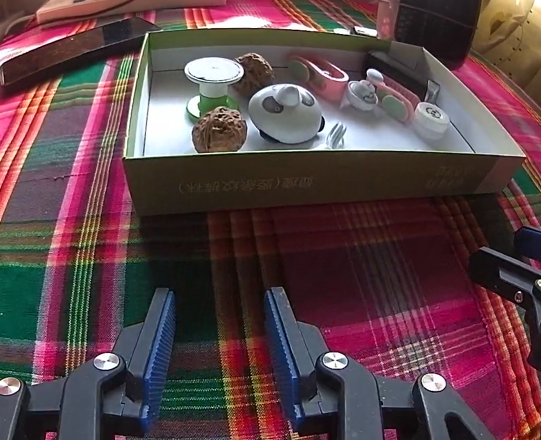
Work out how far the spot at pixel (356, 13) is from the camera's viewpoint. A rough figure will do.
Somewhere near 43 cm.

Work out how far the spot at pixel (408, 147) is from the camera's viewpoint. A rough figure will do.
Somewhere near 21 cm.

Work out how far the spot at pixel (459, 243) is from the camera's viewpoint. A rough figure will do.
Somewhere near 17 cm.

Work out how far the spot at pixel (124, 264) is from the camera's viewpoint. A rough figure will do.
Somewhere near 13 cm.

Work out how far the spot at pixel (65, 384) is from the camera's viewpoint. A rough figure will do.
Somewhere near 6 cm.

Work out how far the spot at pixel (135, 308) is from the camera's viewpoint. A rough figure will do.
Somewhere near 12 cm.

